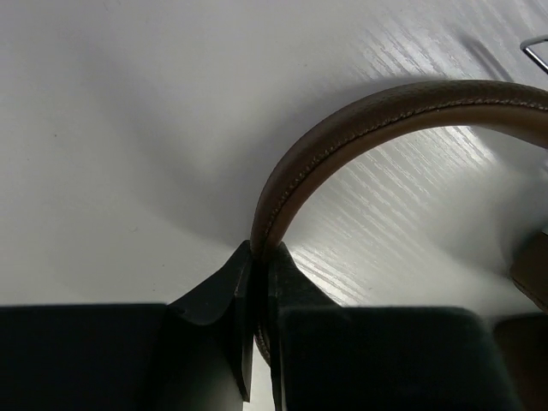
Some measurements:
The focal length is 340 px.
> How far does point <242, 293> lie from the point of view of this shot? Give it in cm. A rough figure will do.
9
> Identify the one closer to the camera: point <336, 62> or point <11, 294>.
point <336, 62>
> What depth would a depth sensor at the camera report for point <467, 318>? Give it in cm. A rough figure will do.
3
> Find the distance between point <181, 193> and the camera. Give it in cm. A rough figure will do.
14
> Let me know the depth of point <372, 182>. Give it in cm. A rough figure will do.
14
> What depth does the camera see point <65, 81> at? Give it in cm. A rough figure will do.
12
